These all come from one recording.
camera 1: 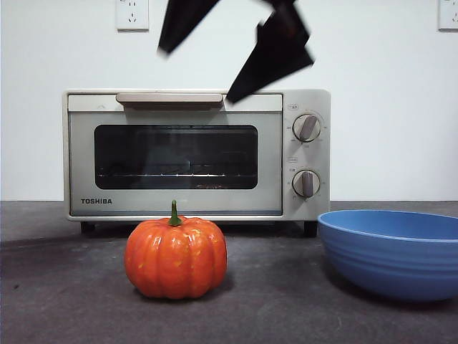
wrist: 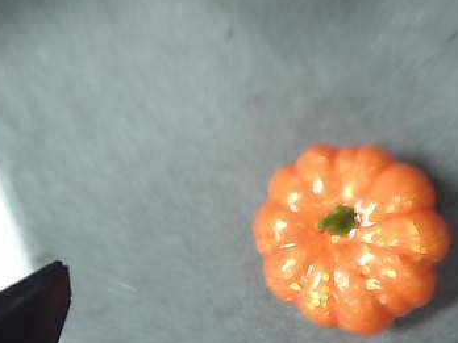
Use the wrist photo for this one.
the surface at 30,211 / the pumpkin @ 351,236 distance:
18.9 centimeters
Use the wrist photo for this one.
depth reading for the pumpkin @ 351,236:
24.1 centimeters
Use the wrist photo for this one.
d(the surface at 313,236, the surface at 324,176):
2.6 centimeters
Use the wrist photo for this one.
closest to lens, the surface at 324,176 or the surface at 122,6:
the surface at 324,176
